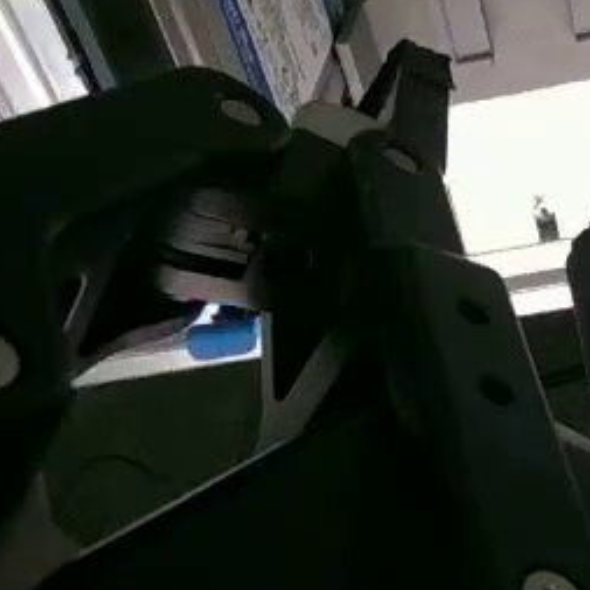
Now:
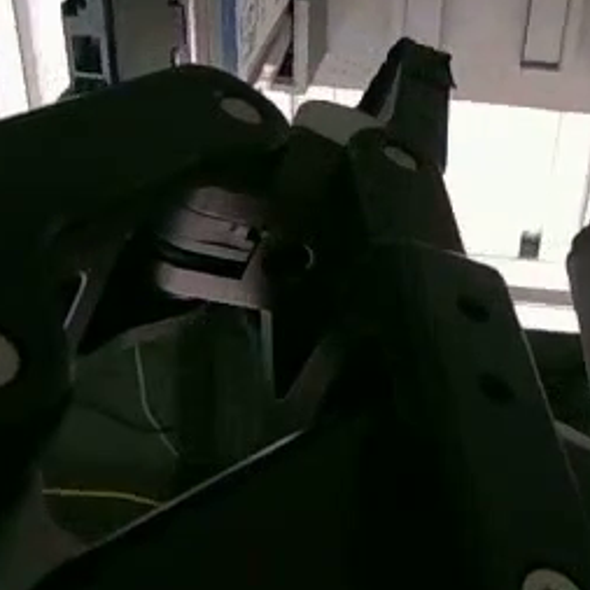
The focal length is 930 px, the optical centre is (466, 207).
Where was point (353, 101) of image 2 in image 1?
hidden
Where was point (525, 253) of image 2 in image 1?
out of view
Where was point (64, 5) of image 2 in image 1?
hidden
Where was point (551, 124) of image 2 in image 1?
out of view
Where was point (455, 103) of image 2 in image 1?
[526, 94]
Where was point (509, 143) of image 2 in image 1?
out of view
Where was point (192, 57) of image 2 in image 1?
hidden
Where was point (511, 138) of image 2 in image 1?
out of view
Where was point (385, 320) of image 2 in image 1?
on the gripper
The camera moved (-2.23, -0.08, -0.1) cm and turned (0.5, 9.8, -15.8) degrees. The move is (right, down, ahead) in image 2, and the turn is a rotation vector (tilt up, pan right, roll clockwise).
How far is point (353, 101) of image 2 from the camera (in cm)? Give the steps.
Match in image 1: hidden, so can't triangulate
Depth by eye ≈ 34.8 cm
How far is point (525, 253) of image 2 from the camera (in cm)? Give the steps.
Match in image 1: out of view, so can't triangulate
Depth by eye ≈ 38.7 cm
